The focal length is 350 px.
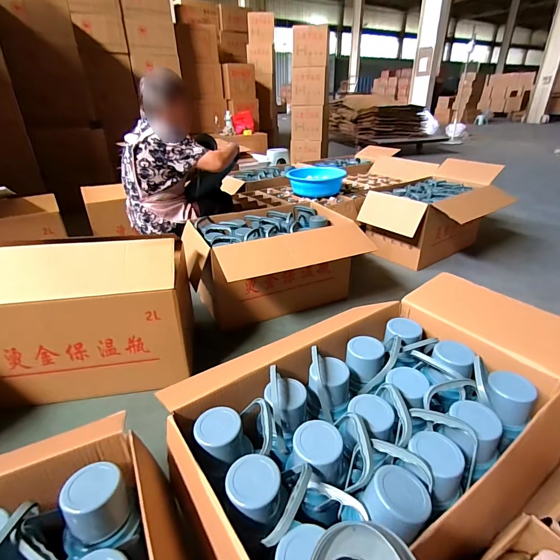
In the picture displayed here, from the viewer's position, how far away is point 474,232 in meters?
2.172

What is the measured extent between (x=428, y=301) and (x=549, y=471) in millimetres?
495

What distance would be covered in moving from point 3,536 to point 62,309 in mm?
670

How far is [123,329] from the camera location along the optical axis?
1.110 metres

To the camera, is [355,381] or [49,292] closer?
[355,381]

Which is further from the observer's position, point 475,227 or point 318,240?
point 475,227

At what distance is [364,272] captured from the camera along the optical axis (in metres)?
2.105

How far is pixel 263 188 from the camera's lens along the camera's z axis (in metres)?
2.370

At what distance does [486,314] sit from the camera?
98.6 cm

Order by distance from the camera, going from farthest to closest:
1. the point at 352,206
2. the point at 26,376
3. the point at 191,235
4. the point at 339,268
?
the point at 352,206, the point at 339,268, the point at 191,235, the point at 26,376

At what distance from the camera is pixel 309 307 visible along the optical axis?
5.587ft

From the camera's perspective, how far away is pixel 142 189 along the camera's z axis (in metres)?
1.585

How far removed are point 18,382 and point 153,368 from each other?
422 mm

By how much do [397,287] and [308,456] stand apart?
5.163 ft

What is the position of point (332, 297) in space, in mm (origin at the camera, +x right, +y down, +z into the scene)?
(258, 86, 1711)

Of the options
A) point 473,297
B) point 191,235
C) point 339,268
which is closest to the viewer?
point 473,297

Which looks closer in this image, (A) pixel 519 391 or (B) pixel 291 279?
(A) pixel 519 391

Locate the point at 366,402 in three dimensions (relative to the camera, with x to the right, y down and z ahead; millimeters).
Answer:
(174, 247, 705)

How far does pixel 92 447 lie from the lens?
62.0 cm

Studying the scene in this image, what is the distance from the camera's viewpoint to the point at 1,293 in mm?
1073

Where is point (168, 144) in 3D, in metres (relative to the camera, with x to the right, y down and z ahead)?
(-0.489, -0.592, 1.528)

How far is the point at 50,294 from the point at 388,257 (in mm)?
1706

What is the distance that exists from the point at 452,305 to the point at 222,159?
1143 mm
